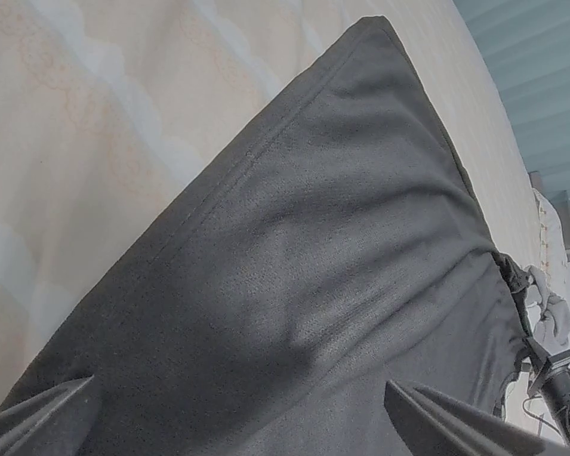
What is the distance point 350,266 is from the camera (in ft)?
0.574

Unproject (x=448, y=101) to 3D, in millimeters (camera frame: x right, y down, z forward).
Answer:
(238, -180, 407)

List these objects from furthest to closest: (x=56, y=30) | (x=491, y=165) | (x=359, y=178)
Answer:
(x=491, y=165) → (x=359, y=178) → (x=56, y=30)

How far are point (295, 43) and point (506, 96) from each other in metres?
1.629

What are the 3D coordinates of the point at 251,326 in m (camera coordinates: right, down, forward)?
(-0.013, 0.041, 0.124)

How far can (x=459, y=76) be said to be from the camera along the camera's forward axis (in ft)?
1.694

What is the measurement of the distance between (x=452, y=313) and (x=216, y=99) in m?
0.278

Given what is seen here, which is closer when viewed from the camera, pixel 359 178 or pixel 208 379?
pixel 208 379

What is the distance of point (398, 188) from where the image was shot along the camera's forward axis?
0.750ft

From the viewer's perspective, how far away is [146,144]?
0.109m

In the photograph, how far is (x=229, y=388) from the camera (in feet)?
0.370

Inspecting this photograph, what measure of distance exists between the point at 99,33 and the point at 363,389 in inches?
8.94

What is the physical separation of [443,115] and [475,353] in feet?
0.944

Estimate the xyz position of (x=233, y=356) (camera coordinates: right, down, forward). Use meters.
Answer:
(-0.020, 0.051, 0.116)

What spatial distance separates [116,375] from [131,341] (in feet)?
0.042

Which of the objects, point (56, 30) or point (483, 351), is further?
point (483, 351)

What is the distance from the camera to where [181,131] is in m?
0.121

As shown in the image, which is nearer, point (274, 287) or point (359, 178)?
point (274, 287)

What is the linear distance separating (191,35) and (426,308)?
0.246 metres

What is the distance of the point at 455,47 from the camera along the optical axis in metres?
0.580

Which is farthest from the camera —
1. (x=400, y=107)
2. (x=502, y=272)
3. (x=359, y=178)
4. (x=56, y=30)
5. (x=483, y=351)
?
(x=502, y=272)

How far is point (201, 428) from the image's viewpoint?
0.334 ft

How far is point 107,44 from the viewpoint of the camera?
3.97 inches
